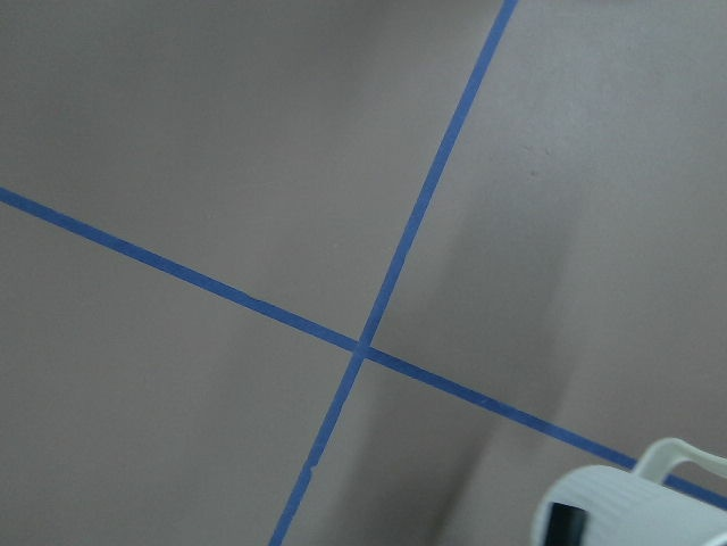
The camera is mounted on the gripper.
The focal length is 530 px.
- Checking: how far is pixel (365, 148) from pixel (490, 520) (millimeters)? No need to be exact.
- 318 mm.
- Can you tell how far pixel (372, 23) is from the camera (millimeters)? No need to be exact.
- 416 mm.
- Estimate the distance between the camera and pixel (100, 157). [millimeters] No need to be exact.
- 402 mm.
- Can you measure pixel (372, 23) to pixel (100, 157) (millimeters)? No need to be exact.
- 234 mm.
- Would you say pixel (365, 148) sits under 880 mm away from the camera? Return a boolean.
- True
